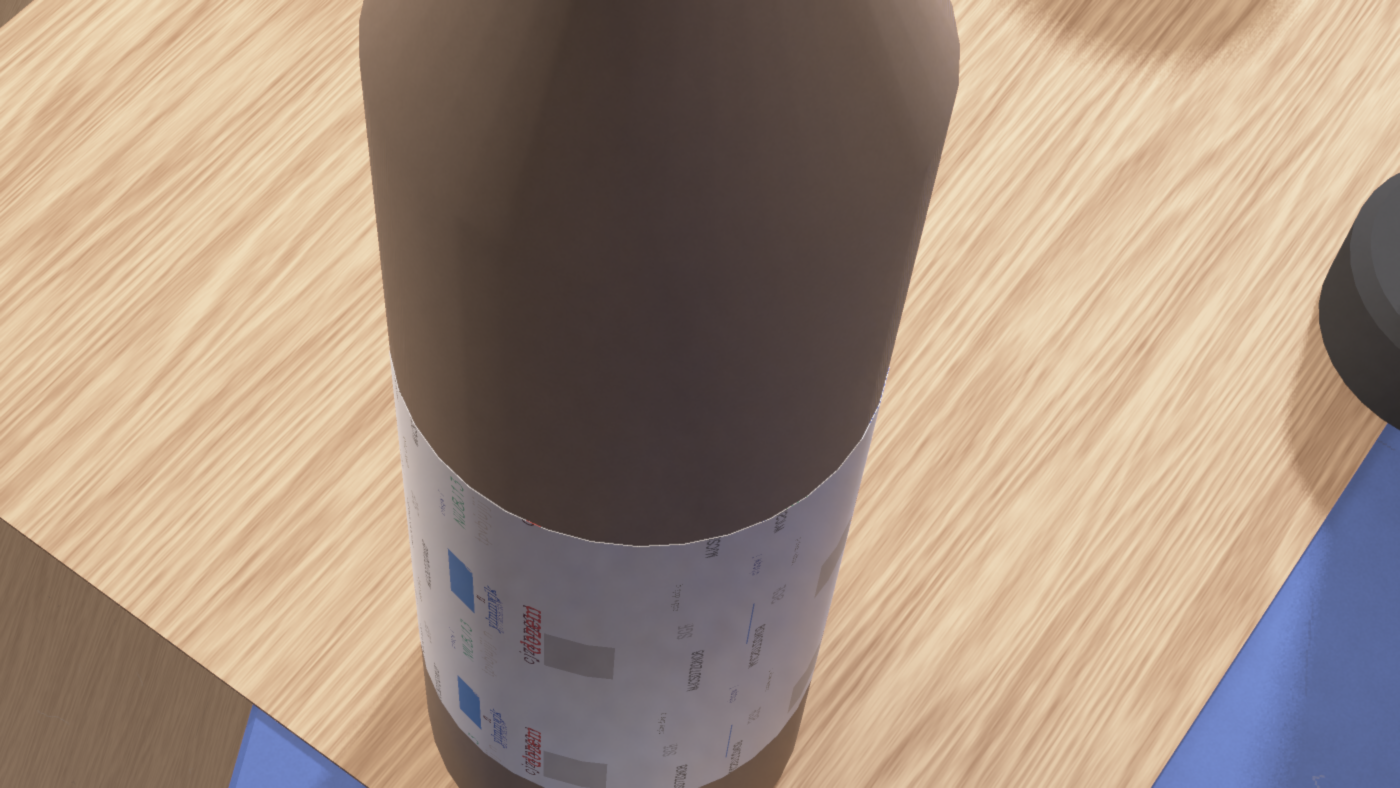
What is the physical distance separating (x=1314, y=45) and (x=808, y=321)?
36.6 cm

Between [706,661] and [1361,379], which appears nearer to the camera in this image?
[706,661]

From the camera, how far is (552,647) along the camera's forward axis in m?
0.41

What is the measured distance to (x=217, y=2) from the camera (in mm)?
629

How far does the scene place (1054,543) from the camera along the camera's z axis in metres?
0.56

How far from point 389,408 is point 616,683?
16.4cm

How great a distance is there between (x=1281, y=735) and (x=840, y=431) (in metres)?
0.21

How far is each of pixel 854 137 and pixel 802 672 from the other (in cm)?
18.3

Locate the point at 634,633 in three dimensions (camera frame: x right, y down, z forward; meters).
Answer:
(-0.012, 0.043, 0.402)

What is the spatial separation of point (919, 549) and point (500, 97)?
27.5 centimetres

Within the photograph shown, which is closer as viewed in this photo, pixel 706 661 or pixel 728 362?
pixel 728 362

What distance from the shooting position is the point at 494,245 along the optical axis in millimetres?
311

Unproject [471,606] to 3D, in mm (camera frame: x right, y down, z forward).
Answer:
(-42, 39, 418)

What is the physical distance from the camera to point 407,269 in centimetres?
34.0

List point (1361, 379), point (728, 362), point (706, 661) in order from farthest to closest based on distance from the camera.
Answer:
point (1361, 379), point (706, 661), point (728, 362)

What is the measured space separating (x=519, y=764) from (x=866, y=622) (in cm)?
10.9

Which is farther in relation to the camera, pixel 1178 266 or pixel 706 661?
pixel 1178 266

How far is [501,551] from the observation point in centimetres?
38.9

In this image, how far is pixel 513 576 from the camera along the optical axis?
0.40m

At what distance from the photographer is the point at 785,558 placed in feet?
1.30

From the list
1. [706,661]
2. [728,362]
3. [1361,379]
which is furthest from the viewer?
[1361,379]

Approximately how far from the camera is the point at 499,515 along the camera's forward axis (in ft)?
1.24

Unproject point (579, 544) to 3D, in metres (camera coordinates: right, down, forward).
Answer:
(-0.020, 0.025, 0.376)
